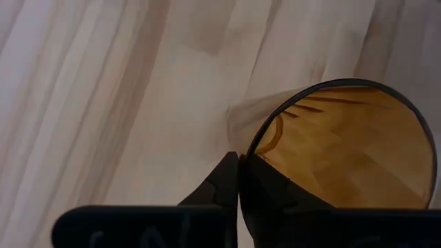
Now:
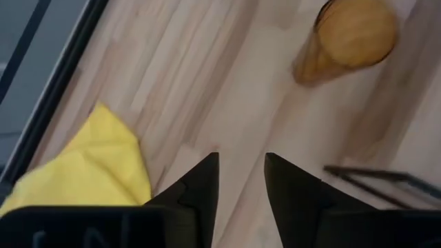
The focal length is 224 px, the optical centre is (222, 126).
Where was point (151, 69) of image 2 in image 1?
out of view
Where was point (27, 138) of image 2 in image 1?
out of view
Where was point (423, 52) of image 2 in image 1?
[383, 74]
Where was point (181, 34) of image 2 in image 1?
[32, 68]
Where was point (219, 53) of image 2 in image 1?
[108, 98]
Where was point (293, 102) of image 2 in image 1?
hidden
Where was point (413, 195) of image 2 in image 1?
out of view
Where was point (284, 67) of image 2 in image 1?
[216, 111]
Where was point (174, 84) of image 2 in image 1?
[30, 160]
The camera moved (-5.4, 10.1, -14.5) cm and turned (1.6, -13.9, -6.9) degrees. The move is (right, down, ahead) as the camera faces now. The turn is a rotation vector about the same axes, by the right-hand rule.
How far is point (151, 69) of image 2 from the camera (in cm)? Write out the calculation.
Match in image 1: out of view, so can't triangulate
Estimated depth ≈ 42.1 cm
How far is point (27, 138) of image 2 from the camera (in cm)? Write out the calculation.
Match in image 1: out of view, so can't triangulate
Estimated depth ≈ 41.9 cm
